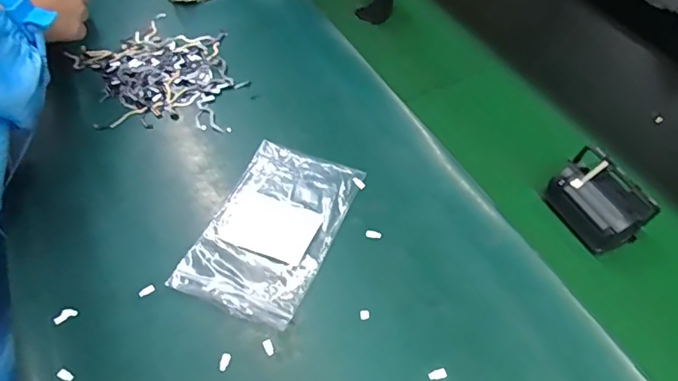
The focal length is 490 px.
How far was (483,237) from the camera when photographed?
365 millimetres

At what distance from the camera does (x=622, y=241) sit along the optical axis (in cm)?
36.7

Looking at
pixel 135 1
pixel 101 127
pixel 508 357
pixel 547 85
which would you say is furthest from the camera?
pixel 547 85

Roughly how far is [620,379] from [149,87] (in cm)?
46.9

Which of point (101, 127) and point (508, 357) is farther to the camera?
point (101, 127)

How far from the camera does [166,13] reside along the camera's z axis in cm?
58.9

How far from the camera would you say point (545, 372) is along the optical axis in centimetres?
30.9

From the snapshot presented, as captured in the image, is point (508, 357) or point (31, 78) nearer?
point (508, 357)

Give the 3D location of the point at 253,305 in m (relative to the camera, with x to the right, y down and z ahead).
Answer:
(-0.062, 0.082, 0.349)

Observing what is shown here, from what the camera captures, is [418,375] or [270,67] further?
[270,67]

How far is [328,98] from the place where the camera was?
1.513ft

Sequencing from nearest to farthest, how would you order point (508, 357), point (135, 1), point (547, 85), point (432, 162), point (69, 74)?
point (508, 357) → point (432, 162) → point (69, 74) → point (135, 1) → point (547, 85)

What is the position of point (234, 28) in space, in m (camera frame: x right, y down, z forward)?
(-0.120, -0.186, 0.558)

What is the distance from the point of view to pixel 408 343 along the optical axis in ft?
1.091

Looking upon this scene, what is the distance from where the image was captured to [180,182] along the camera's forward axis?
0.423 metres

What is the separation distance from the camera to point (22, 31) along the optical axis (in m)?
0.390

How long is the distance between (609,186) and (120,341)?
0.375 meters

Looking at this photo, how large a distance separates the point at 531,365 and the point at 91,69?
1.673 feet

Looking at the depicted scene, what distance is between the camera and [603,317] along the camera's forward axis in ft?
1.804

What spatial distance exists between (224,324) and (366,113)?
0.729 feet

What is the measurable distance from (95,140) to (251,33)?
20.1 centimetres

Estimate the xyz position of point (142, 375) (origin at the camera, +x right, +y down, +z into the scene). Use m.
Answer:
(-0.132, 0.124, 0.327)

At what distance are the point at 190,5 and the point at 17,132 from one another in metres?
0.282
